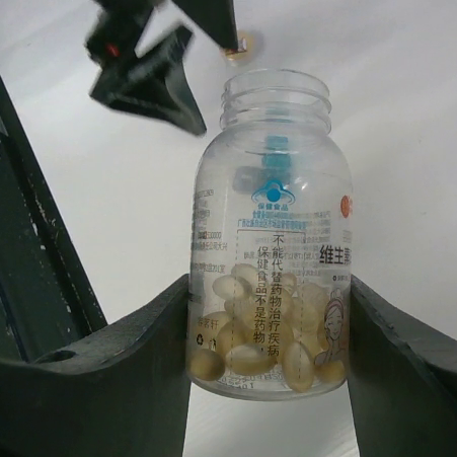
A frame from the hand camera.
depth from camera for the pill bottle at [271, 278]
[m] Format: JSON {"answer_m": 0.104}
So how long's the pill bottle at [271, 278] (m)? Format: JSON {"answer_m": 0.091}
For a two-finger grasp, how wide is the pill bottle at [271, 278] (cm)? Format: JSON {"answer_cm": 4.7}
